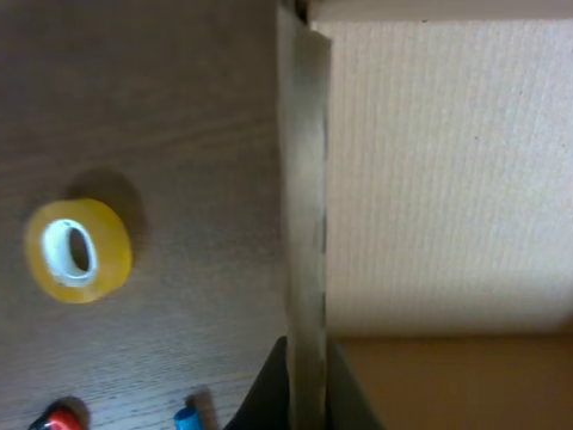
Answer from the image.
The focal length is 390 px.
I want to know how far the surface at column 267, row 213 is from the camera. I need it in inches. 8.8 in.
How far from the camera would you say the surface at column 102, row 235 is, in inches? Somewhere near 8.7 in.
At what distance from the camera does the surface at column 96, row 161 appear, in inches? I'd estimate 9.2 in.
